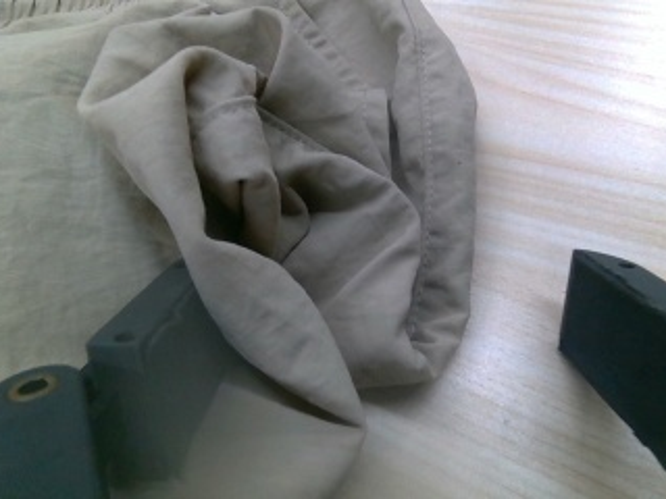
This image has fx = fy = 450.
Prompt: From the camera, how far is the garment near <325, 240>?
Response: 95 mm

Prompt: What's the distance from my viewpoint to pixel <590, 339>?
Response: 81 mm

Prompt: Distance of pixel <633, 464> from the lens?
Response: 89 mm

Prompt: From the camera, how far is pixel <361, 364>?
Response: 88 mm

